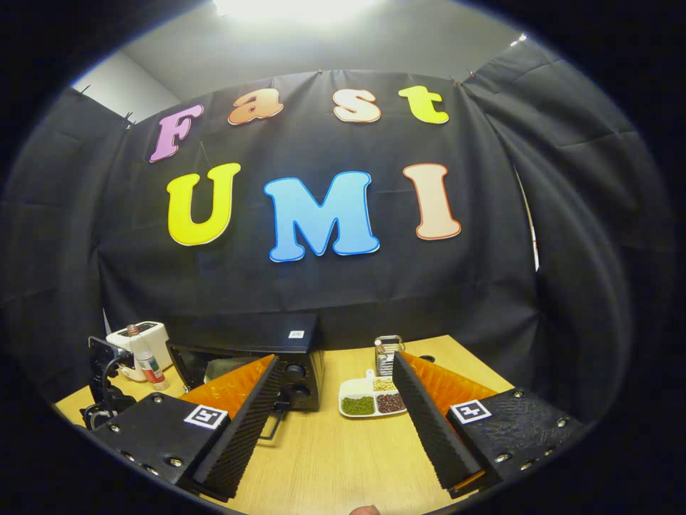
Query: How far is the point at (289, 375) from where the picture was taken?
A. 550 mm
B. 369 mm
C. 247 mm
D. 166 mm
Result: B. 369 mm
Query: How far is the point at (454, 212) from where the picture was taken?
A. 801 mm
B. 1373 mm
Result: A. 801 mm
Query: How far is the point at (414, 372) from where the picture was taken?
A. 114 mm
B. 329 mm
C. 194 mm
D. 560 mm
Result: A. 114 mm
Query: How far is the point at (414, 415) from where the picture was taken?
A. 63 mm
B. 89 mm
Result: B. 89 mm
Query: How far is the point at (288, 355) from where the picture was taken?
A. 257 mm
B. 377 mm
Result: B. 377 mm
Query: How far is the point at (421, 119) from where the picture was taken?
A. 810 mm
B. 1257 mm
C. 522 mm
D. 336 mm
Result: A. 810 mm
